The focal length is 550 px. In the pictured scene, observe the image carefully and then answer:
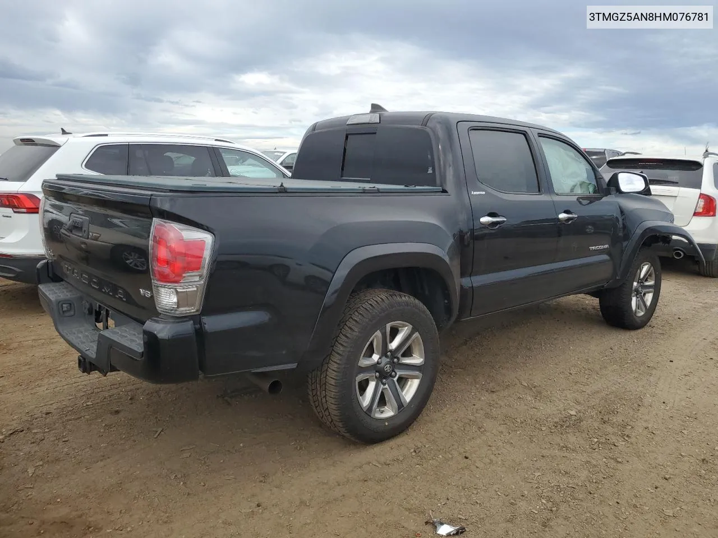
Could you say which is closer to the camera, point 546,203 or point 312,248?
point 312,248

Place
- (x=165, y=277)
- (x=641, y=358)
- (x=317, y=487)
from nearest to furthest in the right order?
(x=165, y=277), (x=317, y=487), (x=641, y=358)

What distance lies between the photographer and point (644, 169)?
26.0 feet

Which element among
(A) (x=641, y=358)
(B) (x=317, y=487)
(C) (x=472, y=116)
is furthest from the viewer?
(A) (x=641, y=358)

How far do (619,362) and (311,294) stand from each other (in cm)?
300

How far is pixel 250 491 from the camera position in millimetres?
2670

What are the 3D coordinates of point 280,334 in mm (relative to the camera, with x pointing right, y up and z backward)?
(-360, -301, -2549)

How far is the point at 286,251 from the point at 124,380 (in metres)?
2.10

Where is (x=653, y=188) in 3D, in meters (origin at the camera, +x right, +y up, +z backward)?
(4.07, 1.12, -7.66)

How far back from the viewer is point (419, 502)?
260 centimetres

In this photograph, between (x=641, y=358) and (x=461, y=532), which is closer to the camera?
(x=461, y=532)

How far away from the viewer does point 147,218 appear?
230cm

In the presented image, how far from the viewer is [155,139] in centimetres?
620

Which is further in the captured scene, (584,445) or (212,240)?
(584,445)

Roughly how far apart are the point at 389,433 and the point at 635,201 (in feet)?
10.9

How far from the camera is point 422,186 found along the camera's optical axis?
3389 mm

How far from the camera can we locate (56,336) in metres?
4.75

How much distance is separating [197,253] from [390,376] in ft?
4.41

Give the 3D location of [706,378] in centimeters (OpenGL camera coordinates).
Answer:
(259, -82, -413)

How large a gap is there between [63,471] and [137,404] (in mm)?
756

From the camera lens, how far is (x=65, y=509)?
8.25 feet

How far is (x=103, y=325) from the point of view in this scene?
2936 millimetres

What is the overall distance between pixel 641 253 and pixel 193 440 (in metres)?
4.12
